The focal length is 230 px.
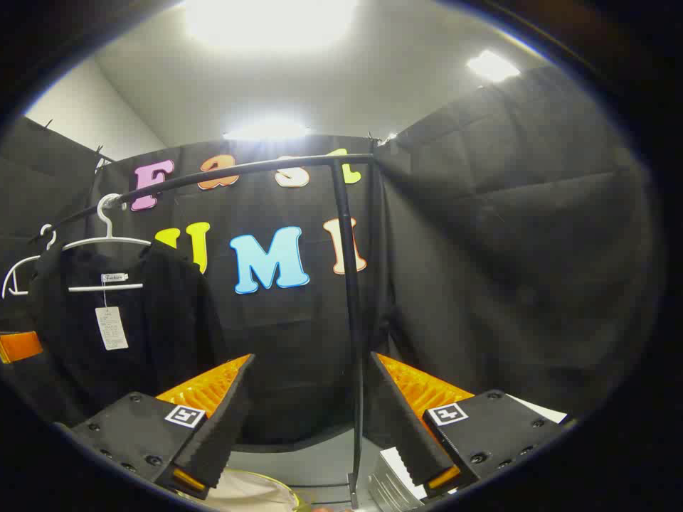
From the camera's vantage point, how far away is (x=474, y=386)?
609 mm

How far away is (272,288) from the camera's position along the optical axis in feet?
3.16

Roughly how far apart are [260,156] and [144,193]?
3.542 feet

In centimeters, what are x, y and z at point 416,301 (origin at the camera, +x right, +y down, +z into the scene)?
(31.3, 21.0, 88.9)

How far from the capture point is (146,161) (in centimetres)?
86.9

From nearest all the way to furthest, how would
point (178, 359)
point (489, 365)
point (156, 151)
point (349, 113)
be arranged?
point (178, 359) < point (489, 365) < point (156, 151) < point (349, 113)

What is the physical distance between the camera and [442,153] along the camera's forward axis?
32.66 inches

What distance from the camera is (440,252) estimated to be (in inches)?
33.76

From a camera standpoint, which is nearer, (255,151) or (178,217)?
(178,217)

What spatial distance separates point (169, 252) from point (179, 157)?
1078 millimetres

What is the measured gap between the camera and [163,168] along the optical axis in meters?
0.91

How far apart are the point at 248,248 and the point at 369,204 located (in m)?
0.66

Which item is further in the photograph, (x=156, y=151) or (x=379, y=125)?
(x=379, y=125)

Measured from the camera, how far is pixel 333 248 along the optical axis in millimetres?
1072

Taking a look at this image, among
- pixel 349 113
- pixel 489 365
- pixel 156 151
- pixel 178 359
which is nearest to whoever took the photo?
pixel 178 359

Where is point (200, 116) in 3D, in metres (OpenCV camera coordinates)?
(-1.647, -1.995, 1.886)

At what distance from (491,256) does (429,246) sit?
0.944 feet

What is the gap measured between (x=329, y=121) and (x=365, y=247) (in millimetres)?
2579

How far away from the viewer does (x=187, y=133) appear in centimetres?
211.6

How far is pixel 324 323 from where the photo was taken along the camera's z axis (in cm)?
98.0

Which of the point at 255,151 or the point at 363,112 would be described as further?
the point at 363,112

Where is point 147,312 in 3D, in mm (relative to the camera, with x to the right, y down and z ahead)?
(-335, 113, 280)

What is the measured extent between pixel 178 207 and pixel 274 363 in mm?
995
